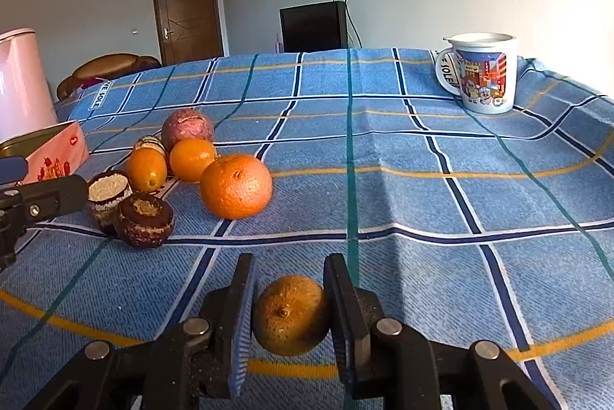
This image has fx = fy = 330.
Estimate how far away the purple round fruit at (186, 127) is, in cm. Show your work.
Real size ≈ 4.7 cm
Opposite edges: (160, 134), (211, 121)
Apparent size = √((211 - 160)² + (134 - 121)²) = 53 px
Depth = focal length · real size / apparent size = 330 · 4.7 / 53 = 29.3 cm
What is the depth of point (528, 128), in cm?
29.3
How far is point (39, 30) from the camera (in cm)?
305.3
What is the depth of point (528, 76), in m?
0.364
